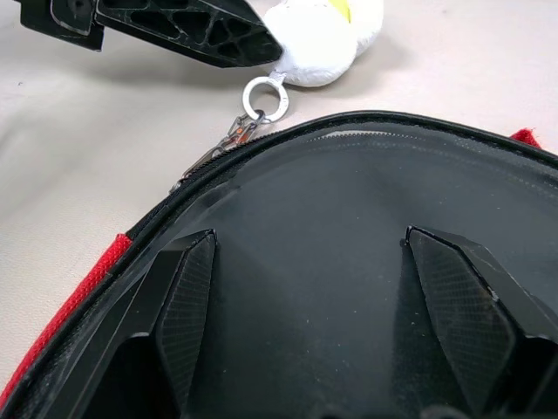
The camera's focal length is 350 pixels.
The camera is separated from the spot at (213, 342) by 8.8 centimetres.
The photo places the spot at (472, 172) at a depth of 11.6 centimetres.
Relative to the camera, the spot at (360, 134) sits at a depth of 12.3 centimetres.
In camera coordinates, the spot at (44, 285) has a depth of 11.1 centimetres.
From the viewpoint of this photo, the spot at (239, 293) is 9.6 centimetres away.
